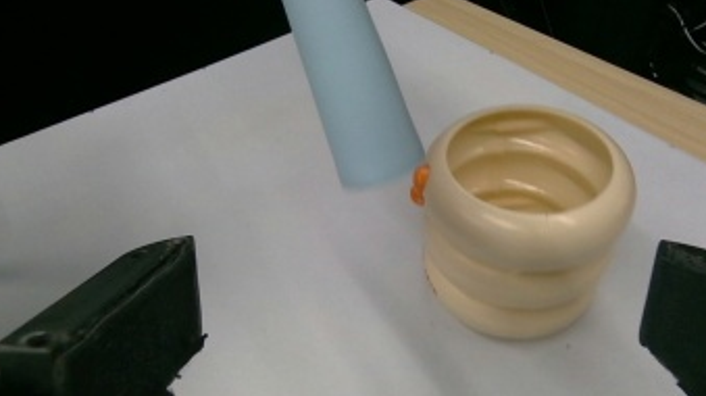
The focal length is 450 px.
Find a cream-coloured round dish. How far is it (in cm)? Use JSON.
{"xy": [530, 190], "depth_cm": 27.7}
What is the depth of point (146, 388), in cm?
7.0
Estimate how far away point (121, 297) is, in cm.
6.5
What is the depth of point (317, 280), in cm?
30.2
